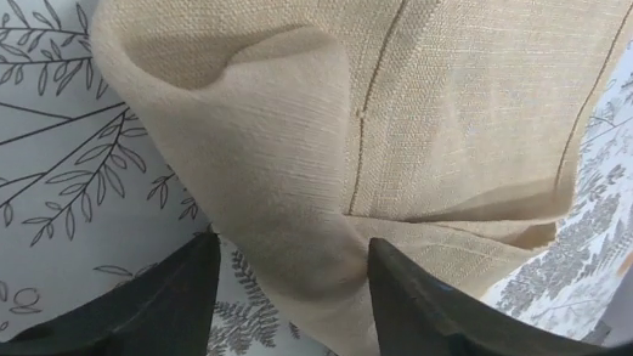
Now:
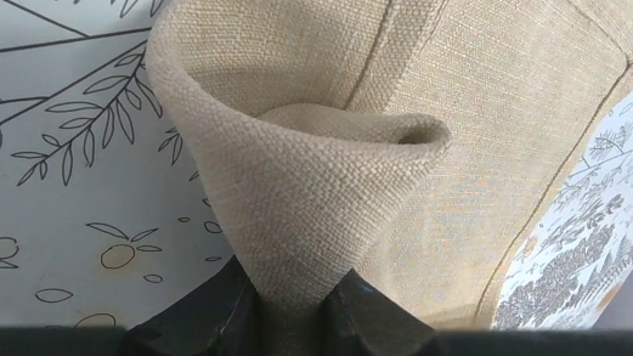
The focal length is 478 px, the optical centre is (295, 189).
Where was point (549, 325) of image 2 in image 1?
[566, 296]
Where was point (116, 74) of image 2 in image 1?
[100, 144]
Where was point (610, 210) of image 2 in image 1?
[612, 181]
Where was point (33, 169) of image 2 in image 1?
[42, 231]
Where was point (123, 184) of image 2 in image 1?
[120, 231]
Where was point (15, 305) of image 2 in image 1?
hidden
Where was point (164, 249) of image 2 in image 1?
hidden
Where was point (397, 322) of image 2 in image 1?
on the gripper
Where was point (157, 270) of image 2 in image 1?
hidden
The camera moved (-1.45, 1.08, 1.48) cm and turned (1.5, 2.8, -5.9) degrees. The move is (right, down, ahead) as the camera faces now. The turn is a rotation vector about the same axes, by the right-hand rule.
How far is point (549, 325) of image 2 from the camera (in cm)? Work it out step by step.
In image 1: (566, 296)
Lens distortion: small
Corrected for the turn = (566, 296) rotated by (-1.5, -2.8, 5.9) degrees = (525, 332)
Disparity in x = 525 - 549 = -24 px
Pixels from centre = 525 - 295 = 230 px
Depth = (focal length * move right - pixels from centre * move ahead) / disparity = (478 * (-1.45) - 230 * 1.48) / (-24) = (-693.1 - 340.4) / (-24) = -1033.5 / (-24) = 43.1 cm
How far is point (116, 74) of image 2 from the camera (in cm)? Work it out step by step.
In image 1: (100, 144)
Lens distortion: small
Corrected for the turn = (100, 144) rotated by (-1.5, -2.8, 5.9) degrees = (78, 134)
Disparity in y = 134 - 74 = 60 px
Pixels from centre = 134 - 189 = -55 px
Depth = (focal length * move down - pixels from centre * move ahead) / disparity = (478 * 1.08 - (-55) * 1.48) / 60 = (516.24 - (-81.4)) / 60 = 597.64 / 60 = 10.0 cm
